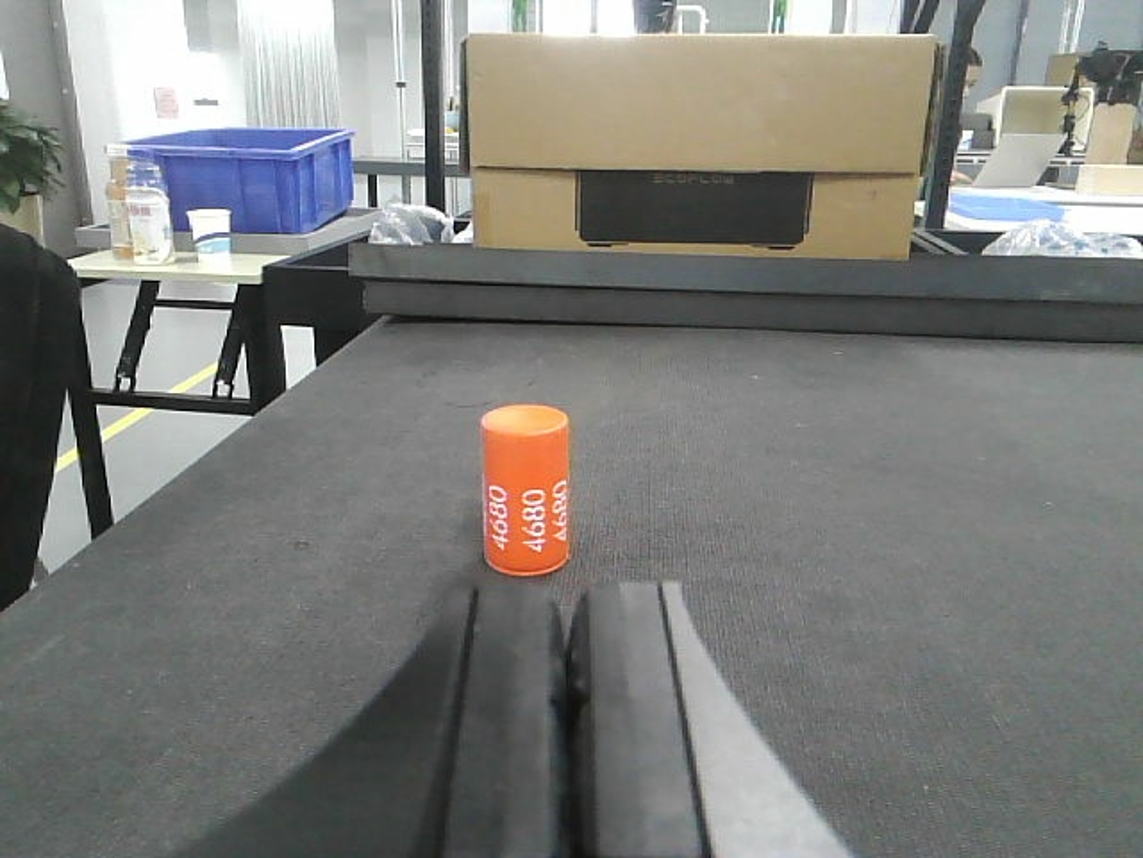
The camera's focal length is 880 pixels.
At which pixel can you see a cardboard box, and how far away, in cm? (695, 143), 90.7 cm
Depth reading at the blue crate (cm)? 157.8 cm from the camera.
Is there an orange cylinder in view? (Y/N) Y.
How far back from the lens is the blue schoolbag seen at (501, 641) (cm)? The camera can't see the blue schoolbag from here.
